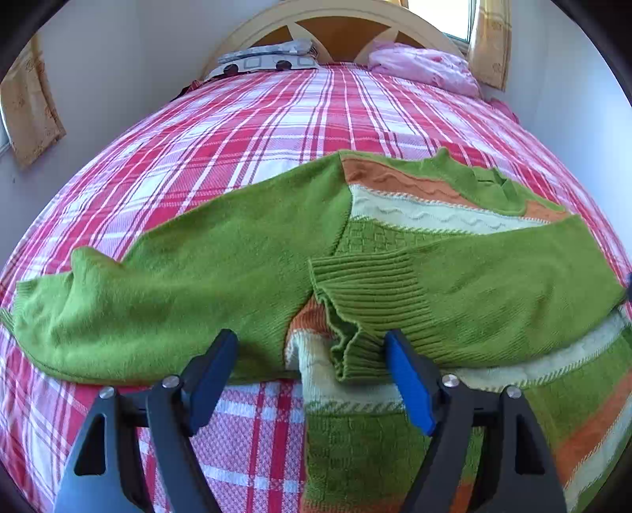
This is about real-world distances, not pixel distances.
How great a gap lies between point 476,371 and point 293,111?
43.4 centimetres

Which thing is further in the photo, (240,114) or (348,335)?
(240,114)

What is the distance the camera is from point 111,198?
0.754ft

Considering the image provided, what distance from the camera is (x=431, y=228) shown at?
164 millimetres

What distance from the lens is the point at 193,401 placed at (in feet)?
0.202

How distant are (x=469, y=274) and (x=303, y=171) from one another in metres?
0.156

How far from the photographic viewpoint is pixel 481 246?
0.456ft

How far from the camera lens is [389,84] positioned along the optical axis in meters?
0.611

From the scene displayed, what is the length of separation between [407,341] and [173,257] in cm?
15.1

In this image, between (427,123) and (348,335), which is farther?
(427,123)

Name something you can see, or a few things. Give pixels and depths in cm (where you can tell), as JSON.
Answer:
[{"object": "patterned pillow", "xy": [268, 59]}, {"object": "small green knit sweater", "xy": [415, 245]}, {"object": "wooden headboard", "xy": [339, 23]}, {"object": "red plaid bed", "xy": [245, 130], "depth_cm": 29.8}]

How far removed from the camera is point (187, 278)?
138 mm

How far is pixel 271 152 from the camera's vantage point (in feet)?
0.809

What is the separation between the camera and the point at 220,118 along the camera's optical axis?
14.31 inches

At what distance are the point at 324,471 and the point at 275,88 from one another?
2.460 ft

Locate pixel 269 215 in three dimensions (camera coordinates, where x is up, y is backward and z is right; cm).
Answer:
(3.9, -17.1, -2.9)

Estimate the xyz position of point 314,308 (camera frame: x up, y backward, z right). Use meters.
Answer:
(-0.019, -0.118, 0.003)

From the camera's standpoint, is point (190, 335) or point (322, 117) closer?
point (190, 335)
